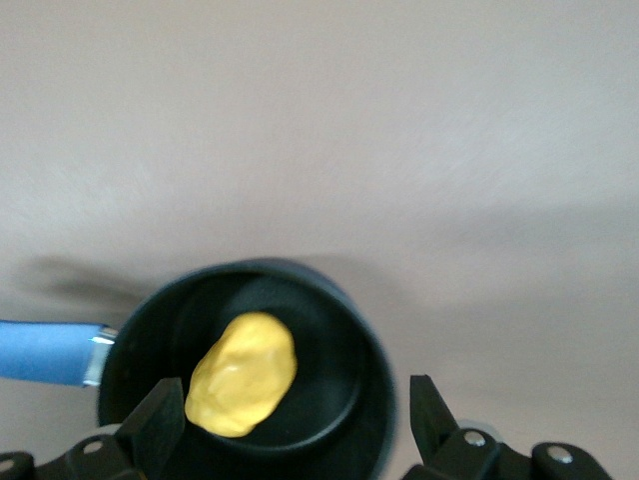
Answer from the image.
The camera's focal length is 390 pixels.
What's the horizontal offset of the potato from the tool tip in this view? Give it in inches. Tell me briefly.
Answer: 1.4 inches to the left, more or less.
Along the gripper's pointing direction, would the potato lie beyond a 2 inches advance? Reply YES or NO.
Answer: YES
